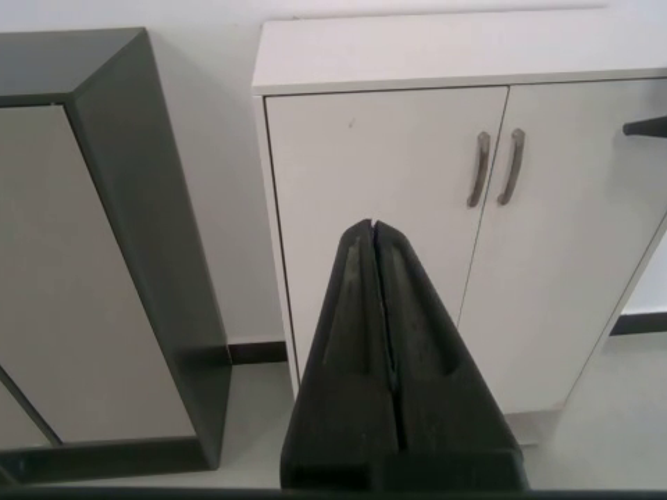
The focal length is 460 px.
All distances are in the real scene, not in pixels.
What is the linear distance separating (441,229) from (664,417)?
794 mm

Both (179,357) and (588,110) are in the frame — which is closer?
(588,110)

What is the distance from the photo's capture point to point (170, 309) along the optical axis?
67.3 cm

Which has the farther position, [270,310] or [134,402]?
[270,310]

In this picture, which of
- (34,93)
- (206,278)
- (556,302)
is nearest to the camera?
(34,93)

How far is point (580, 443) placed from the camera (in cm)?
90.8

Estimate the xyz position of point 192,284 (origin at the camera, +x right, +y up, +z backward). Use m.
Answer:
(-0.245, -0.059, -0.790)

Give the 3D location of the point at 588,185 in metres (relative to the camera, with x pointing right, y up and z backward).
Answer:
(0.298, 0.076, -0.526)

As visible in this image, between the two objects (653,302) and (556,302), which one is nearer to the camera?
(556,302)

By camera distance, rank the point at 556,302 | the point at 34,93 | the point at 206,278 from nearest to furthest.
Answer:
the point at 34,93
the point at 556,302
the point at 206,278

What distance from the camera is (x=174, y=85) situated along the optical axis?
0.677 metres

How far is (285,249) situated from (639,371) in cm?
93.1

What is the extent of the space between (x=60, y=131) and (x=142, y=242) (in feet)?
0.575

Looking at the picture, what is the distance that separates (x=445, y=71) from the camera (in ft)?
1.488

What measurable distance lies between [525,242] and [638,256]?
0.555 feet

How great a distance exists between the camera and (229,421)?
38.11 inches

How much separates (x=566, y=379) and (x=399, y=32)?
0.620 metres

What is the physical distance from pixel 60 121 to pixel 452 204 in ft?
1.377

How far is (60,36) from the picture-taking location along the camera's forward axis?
592mm

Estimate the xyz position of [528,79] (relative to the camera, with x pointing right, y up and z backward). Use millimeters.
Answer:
(194, 169, -449)

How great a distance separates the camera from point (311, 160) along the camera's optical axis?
0.483 metres

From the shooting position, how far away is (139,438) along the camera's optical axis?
2.563 ft

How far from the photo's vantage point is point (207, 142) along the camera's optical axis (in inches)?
28.92
